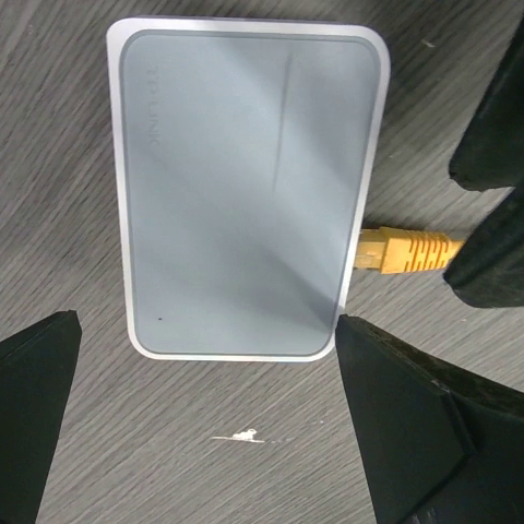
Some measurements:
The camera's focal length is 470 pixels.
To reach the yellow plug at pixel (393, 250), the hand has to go right.
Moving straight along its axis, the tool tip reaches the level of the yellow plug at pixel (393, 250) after 1.6 cm.
